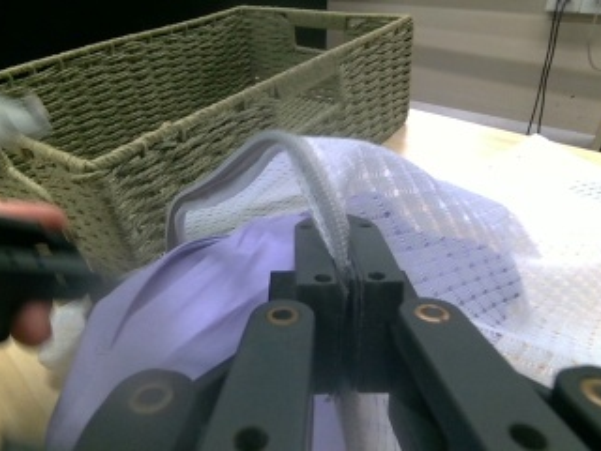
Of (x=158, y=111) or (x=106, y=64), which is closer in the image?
(x=106, y=64)

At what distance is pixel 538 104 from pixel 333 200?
138.1cm

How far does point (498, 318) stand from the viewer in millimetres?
224

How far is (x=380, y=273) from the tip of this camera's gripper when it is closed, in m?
0.032

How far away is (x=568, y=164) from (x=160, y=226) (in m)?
0.360

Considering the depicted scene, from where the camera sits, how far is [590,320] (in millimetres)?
233

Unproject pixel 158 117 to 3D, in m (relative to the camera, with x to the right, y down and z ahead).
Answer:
(-0.179, -0.136, 0.513)

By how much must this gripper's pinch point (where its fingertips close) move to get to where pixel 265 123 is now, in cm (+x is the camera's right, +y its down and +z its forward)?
(-3.4, -8.4, 18.8)

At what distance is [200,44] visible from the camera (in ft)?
1.715

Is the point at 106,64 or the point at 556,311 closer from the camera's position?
the point at 556,311

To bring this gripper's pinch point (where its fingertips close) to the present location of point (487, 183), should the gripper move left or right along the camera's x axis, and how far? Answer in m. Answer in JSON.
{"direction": "right", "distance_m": 0.160}

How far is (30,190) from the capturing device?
12.00 inches

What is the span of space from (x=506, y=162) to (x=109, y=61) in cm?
42.8

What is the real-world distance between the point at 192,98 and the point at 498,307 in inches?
17.96

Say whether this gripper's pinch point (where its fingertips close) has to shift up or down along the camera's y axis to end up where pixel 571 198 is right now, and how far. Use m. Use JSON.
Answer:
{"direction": "up", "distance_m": 0.031}

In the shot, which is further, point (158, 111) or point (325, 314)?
point (158, 111)

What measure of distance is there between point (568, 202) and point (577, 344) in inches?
6.25

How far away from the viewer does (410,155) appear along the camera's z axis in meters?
0.431

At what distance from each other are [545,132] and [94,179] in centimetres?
138.2

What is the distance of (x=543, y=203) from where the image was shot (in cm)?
33.3

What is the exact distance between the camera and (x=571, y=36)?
3.638 feet

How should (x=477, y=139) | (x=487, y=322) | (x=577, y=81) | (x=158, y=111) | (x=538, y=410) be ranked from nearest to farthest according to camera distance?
(x=538, y=410) < (x=487, y=322) < (x=477, y=139) < (x=158, y=111) < (x=577, y=81)

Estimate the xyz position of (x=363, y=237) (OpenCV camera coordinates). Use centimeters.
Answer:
(1.5, 0.3, 9.8)

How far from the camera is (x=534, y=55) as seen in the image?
118.1 cm

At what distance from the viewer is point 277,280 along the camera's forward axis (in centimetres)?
8.9

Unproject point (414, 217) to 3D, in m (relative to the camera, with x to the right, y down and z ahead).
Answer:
(0.055, -0.004, 0.200)

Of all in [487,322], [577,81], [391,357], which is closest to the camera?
[391,357]
